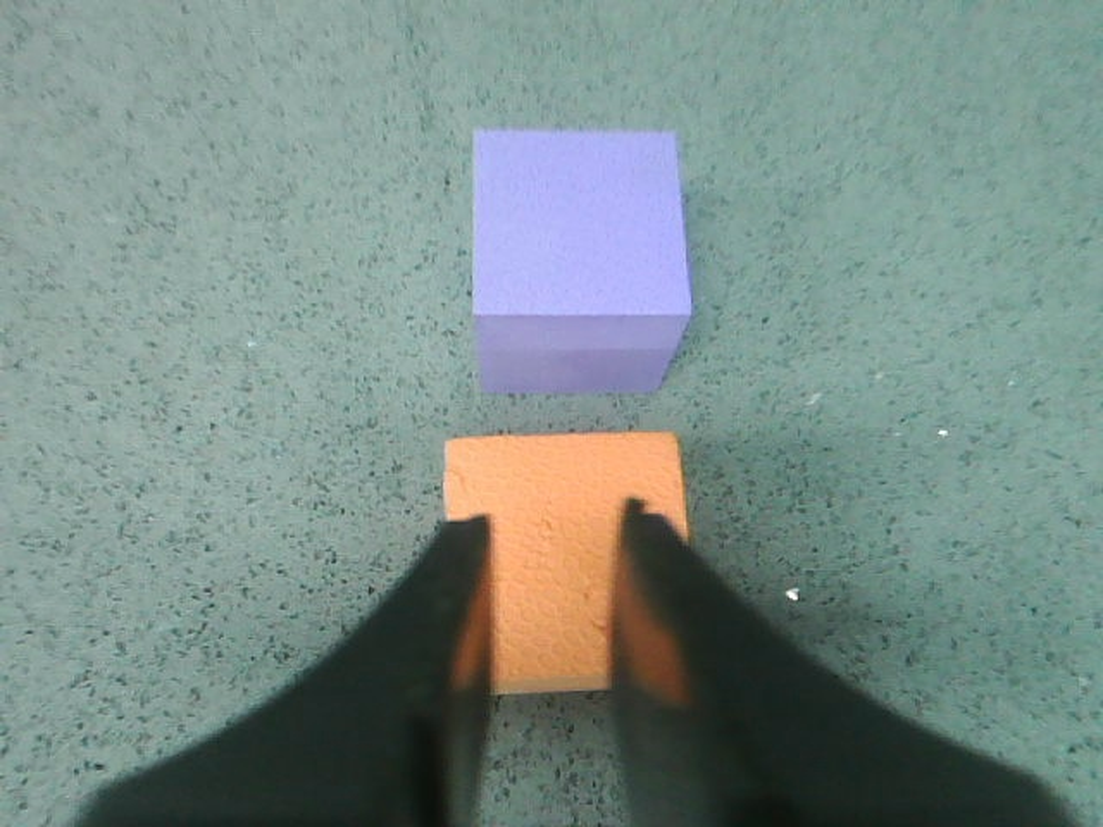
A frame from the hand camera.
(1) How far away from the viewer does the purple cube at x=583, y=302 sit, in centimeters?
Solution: Approximately 23.3 cm.
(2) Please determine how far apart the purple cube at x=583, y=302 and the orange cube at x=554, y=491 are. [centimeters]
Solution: I get 5.4 cm.
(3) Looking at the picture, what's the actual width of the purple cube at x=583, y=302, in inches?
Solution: 2.4 in, roughly.
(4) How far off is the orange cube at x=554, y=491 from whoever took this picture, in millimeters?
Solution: 216 mm or so.
